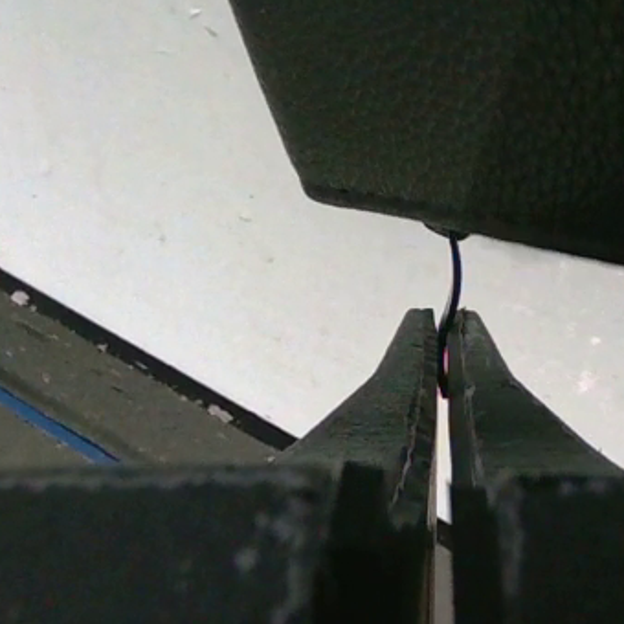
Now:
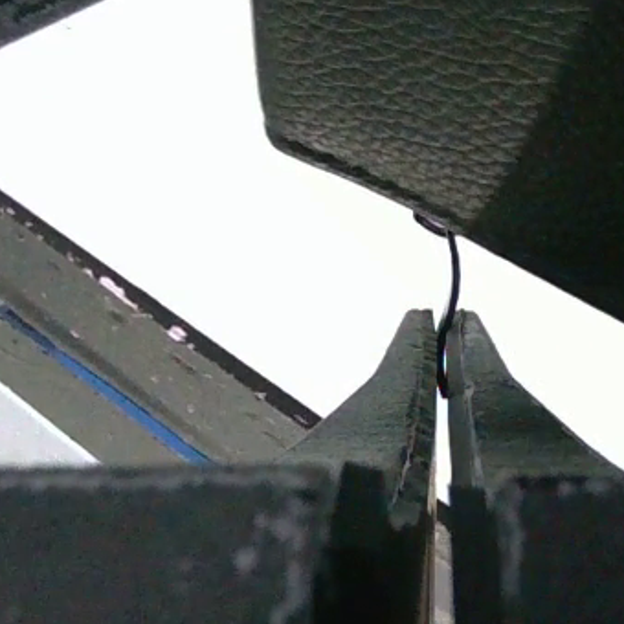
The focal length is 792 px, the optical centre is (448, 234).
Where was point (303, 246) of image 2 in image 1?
[110, 179]
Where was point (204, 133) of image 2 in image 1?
[6, 77]
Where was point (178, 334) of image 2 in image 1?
[22, 299]
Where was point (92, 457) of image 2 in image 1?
out of view
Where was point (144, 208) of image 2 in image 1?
out of view
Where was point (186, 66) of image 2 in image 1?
out of view
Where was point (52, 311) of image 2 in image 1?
out of view
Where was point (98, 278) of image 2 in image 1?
out of view
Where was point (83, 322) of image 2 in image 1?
out of view
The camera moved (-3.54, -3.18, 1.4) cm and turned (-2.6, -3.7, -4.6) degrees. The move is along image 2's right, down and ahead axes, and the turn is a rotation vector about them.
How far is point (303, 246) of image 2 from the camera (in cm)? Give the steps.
In image 1: (110, 179)
Lens distortion: small
Corrected for the turn = (110, 179) rotated by (2.6, 3.7, 4.6) degrees = (174, 120)
Shift in x = 174 - 303 = -129 px
Pixels from centre = 174 - 448 = -274 px
Depth = (focal length × move right - pixels from centre × move ahead) / shift = (792 × (-3.54) - (-274) × 1.4) / (-129) = (-2803.68 - (-383.6)) / (-129) = -2420.08 / (-129) = 18.8 cm
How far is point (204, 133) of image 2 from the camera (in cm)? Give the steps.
In image 1: (6, 77)
Lens distortion: small
Corrected for the turn = (6, 77) rotated by (2.6, 3.7, 4.6) degrees = (81, 13)
Shift in x = 81 - 204 = -123 px
Pixels from centre = 81 - 448 = -367 px
Depth = (focal length × move right - pixels from centre × move ahead) / shift = (792 × (-3.54) - (-367) × 1.4) / (-123) = (-2803.68 - (-513.8)) / (-123) = -2289.88 / (-123) = 18.6 cm
